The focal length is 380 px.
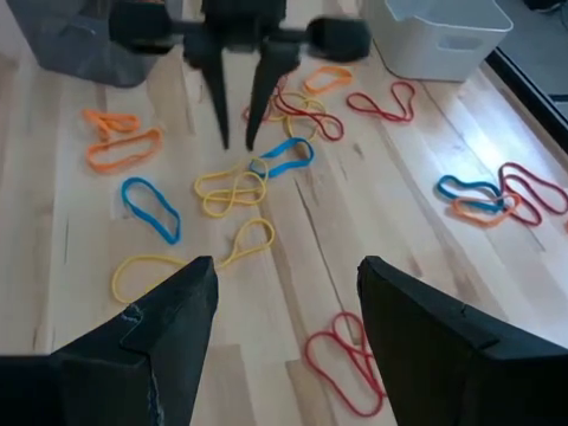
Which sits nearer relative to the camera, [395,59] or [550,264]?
[550,264]

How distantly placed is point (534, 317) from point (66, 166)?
17.39 inches

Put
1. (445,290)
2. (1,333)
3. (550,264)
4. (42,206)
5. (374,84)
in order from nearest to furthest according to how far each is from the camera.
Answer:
(1,333), (42,206), (445,290), (550,264), (374,84)

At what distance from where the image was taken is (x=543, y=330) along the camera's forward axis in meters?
0.35

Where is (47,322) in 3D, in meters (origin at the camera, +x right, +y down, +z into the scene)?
(-0.170, 0.079, 0.264)

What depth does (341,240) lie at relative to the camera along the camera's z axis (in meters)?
0.36

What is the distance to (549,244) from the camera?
40.6 cm

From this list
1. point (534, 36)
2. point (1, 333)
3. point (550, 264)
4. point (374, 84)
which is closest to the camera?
point (1, 333)

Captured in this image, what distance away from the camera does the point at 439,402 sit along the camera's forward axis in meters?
0.07

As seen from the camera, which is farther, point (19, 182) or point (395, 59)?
point (395, 59)

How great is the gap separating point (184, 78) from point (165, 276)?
9.84 inches

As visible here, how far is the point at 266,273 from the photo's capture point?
322 mm

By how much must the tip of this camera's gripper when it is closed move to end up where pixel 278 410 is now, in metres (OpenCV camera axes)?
(-0.006, 0.119, 0.157)

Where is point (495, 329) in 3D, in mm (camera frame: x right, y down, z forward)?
(36, 20, 69)

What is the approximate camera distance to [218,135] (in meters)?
0.40

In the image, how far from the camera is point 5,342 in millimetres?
251

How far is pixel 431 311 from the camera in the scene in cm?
7.5

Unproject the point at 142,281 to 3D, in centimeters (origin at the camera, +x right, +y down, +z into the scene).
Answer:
(-11.2, 5.4, 29.6)

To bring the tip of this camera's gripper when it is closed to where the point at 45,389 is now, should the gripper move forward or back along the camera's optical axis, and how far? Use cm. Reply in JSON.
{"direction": "back", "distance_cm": 7.7}

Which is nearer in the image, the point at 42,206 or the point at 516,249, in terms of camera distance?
the point at 42,206

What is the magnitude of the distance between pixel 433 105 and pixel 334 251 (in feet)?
0.89

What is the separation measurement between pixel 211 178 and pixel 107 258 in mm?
121

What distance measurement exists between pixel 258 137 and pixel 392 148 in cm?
15.2

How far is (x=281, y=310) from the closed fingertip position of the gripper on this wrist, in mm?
206

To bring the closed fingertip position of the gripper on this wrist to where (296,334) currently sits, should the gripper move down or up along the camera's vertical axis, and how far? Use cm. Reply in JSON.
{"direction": "down", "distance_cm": 7.6}

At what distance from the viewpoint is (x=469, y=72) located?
53.0 cm

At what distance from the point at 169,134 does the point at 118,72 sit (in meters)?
0.09
